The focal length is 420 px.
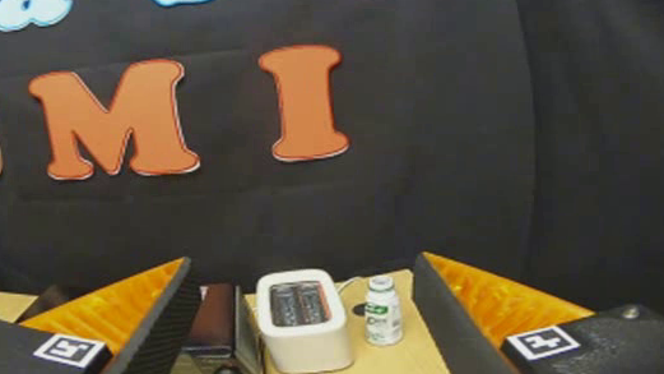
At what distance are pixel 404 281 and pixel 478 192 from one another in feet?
0.988

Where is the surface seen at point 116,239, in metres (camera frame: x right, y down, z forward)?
(-0.467, 0.149, 0.831)

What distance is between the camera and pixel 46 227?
79.6cm

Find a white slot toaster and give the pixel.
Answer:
[303,321]

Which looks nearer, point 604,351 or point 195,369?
point 604,351

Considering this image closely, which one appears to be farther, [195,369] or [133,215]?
[133,215]

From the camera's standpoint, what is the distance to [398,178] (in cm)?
90.6

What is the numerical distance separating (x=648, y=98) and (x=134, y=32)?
1.076 meters

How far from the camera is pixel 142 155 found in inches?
31.25

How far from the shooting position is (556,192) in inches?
37.09

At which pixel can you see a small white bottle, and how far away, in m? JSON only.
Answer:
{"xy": [382, 310], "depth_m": 0.612}

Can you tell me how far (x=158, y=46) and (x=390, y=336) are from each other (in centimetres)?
74.8

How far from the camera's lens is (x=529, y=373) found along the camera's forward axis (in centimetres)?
8.0

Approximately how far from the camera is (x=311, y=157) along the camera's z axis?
0.860m

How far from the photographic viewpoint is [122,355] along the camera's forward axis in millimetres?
90

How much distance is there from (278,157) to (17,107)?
0.605 meters

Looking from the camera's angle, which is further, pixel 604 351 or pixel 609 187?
pixel 609 187

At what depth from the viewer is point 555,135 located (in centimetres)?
90.9

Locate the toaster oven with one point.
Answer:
(221, 352)

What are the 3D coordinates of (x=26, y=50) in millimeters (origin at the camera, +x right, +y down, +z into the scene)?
(-668, -312, 684)
